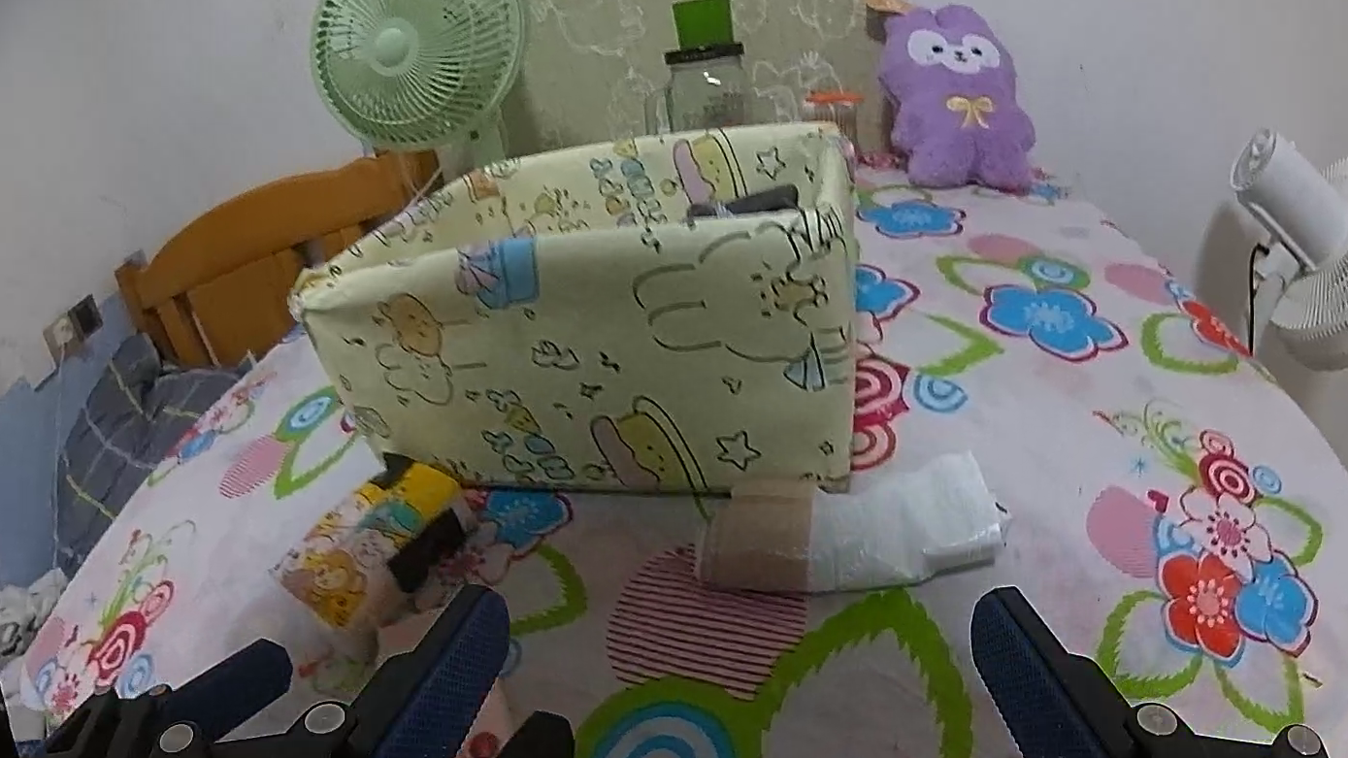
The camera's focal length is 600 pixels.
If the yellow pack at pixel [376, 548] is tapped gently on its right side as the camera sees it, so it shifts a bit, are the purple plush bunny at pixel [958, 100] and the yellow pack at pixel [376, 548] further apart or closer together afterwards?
further apart

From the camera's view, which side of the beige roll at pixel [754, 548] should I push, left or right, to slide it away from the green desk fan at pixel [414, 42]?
left

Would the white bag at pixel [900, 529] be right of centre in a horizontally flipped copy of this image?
no

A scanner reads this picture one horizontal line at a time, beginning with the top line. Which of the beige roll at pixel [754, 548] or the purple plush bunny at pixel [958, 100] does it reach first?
the purple plush bunny

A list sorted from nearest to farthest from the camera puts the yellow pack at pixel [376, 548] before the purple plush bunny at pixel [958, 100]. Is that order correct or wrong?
correct

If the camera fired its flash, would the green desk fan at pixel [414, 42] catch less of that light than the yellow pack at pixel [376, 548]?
yes

